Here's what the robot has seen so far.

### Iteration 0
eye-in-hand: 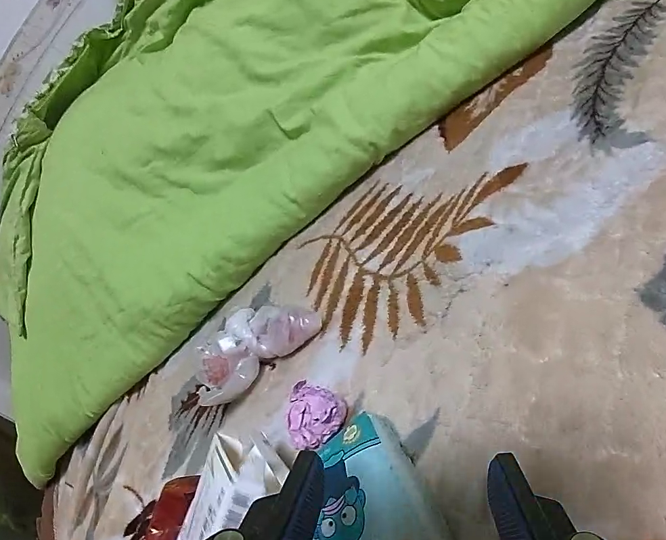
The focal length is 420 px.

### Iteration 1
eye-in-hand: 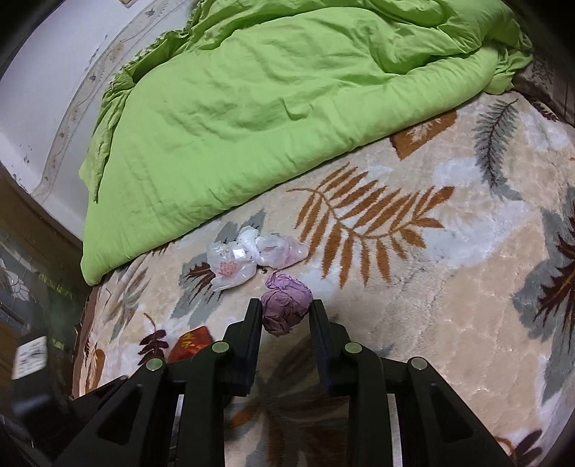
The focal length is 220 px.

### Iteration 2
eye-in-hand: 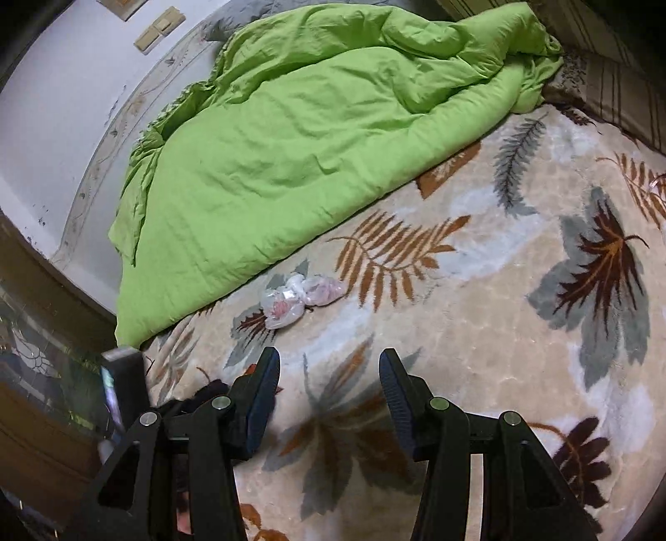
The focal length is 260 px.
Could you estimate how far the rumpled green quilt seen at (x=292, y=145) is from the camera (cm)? 36.9 cm
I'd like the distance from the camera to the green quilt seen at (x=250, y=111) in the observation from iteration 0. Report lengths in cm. 38.3 cm
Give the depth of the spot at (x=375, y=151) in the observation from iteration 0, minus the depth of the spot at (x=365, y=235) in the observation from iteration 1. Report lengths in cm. 13.5 cm
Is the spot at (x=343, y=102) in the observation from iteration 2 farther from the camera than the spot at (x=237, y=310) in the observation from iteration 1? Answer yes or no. Yes
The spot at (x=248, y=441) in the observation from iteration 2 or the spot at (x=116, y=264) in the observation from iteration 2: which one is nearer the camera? The spot at (x=248, y=441) in the observation from iteration 2
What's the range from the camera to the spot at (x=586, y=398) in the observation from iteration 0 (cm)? 11.5 cm
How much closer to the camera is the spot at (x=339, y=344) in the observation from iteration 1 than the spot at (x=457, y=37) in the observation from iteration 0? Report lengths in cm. 20.8 cm
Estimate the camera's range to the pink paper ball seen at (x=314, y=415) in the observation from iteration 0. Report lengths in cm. 18.2 cm
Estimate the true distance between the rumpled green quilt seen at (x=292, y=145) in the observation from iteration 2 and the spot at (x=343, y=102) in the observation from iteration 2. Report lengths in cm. 12.0 cm
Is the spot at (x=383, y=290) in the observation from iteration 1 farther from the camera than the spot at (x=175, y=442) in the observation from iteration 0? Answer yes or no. No
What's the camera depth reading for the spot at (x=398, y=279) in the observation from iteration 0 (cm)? 22.7 cm
